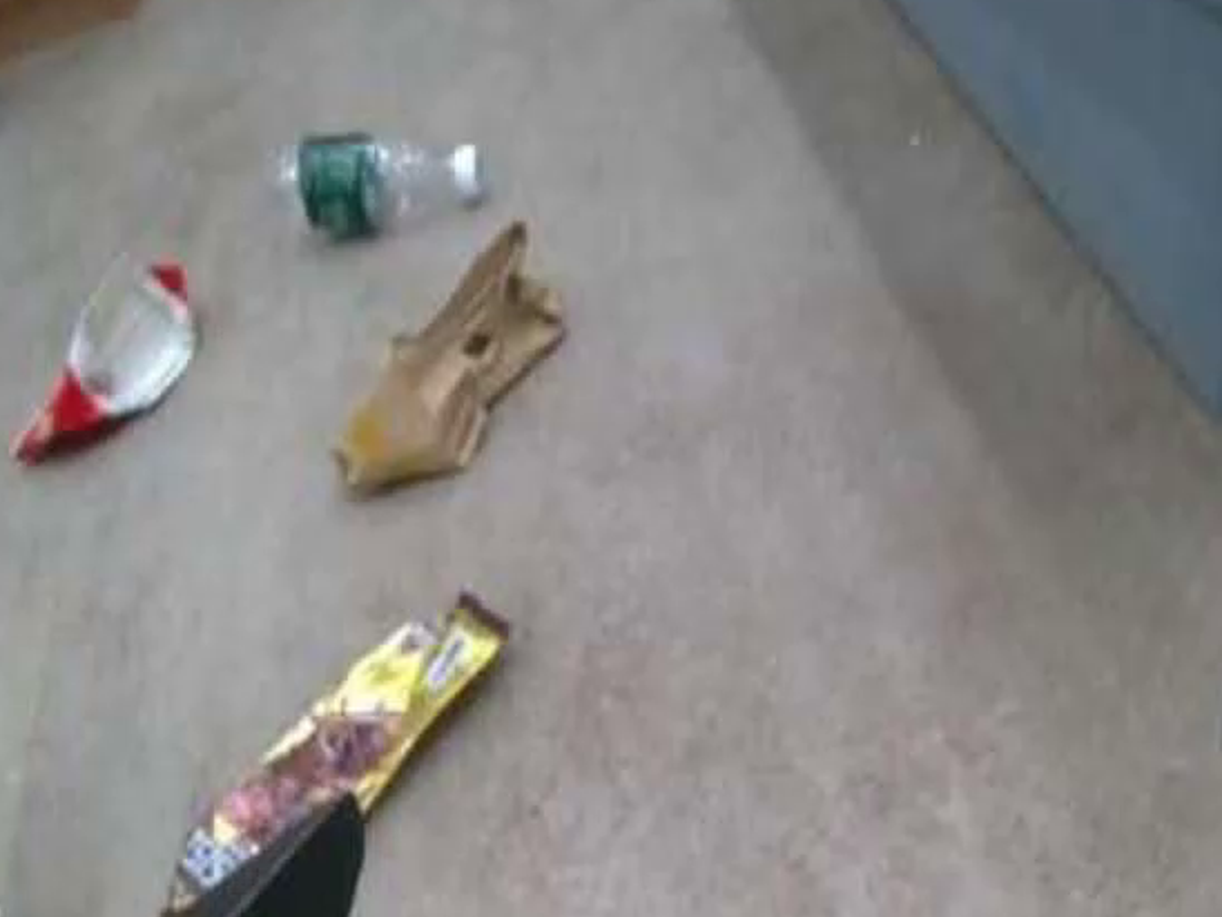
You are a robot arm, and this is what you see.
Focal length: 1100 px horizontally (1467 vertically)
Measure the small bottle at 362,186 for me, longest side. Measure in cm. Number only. 16.2
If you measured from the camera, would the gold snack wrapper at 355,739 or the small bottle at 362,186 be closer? gold snack wrapper
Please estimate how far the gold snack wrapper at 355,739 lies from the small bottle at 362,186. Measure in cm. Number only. 44.3
